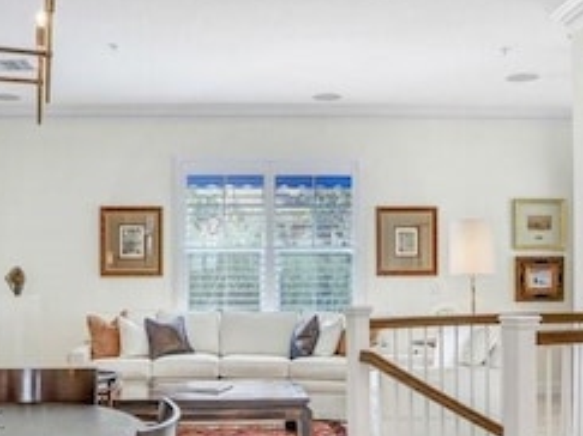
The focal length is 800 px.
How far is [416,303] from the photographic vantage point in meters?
7.61

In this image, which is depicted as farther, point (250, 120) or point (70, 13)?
point (250, 120)

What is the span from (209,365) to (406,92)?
290cm

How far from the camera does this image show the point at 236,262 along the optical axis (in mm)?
7594

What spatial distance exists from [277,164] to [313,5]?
121 inches

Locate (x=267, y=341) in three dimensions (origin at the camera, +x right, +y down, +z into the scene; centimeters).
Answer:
(-21, 110, 695)

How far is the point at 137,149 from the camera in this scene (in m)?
7.63

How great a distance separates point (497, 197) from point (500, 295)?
96 cm

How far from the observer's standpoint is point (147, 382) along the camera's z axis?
6216 mm

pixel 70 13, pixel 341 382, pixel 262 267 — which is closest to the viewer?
pixel 70 13

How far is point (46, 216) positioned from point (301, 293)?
2.52 meters

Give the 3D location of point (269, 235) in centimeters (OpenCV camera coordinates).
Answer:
(-21, 18, 761)

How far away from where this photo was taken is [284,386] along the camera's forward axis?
5630 millimetres

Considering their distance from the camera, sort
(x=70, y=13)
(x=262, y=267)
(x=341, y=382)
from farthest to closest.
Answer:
(x=262, y=267) → (x=341, y=382) → (x=70, y=13)

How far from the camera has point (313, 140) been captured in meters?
7.72

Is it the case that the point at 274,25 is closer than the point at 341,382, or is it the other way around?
the point at 274,25

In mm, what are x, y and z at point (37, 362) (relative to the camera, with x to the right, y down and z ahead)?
(-2395, 1377, 7423)

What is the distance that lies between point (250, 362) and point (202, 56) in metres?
2.46

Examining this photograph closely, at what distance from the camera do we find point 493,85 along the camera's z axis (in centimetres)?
676

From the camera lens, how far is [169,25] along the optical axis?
5040mm

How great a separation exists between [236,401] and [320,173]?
306 centimetres

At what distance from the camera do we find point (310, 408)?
5.73 m
